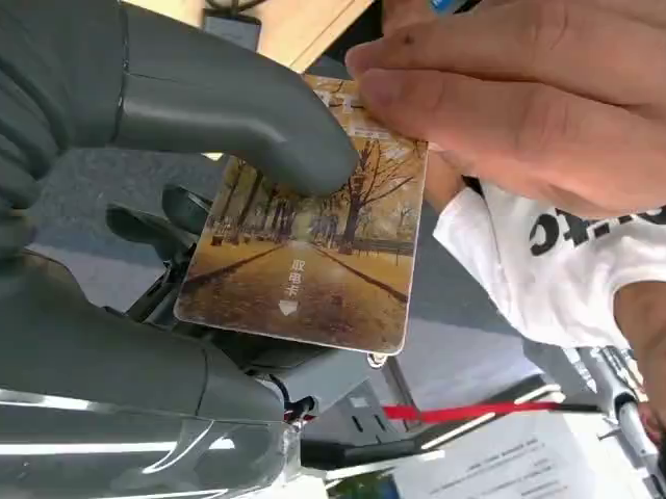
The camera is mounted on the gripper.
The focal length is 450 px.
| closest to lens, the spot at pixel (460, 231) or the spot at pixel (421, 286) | spot at pixel (460, 231) |
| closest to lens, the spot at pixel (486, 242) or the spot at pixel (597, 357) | spot at pixel (486, 242) |
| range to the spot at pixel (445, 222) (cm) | 82.3 |
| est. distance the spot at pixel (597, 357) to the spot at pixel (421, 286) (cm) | 140.1 |
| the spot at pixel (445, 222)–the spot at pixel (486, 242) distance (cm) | 8.5 |
